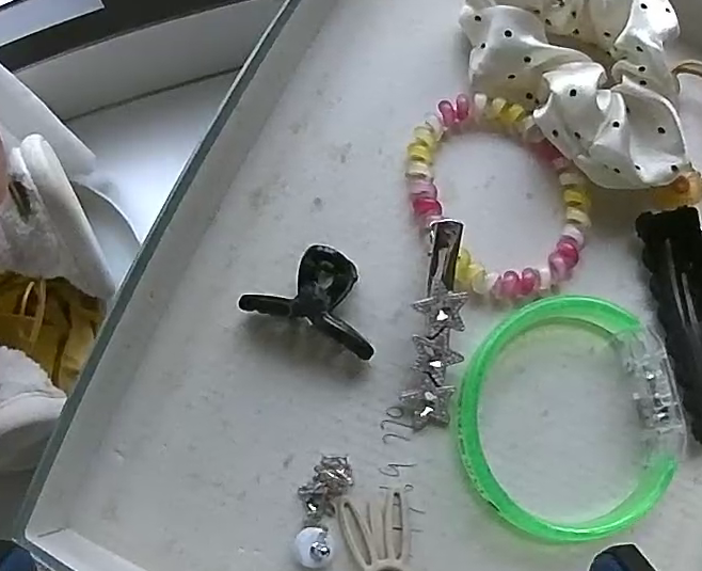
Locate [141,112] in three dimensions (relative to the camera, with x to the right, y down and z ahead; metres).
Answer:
(-0.294, -0.252, 0.887)

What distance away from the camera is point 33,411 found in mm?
545

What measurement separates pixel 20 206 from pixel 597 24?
564mm

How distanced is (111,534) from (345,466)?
81 millimetres

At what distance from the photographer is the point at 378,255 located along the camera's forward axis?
0.218 m

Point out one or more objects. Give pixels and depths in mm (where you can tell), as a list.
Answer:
- pink-yellow bead bracelet [500,205]
- shallow white tray [196,226]: 212 mm
- polka-dot scrunchie [570,56]: 214 mm
- black snap clip [692,322]: 209 mm
- green bangle [559,418]

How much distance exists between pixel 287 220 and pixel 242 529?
10.3 cm

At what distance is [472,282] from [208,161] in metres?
0.092

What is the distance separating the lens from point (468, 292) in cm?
21.4

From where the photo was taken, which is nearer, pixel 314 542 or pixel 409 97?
pixel 314 542

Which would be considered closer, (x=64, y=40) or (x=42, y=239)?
(x=42, y=239)

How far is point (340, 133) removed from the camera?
232 mm

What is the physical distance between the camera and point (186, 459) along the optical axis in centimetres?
20.1

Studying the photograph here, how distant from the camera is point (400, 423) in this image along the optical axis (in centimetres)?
20.3

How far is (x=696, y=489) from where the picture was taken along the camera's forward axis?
0.650 feet

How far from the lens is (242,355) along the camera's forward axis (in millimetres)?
209

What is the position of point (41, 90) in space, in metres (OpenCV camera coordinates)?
(-0.420, -0.279, 0.811)

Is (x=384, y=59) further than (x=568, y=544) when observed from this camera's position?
Yes
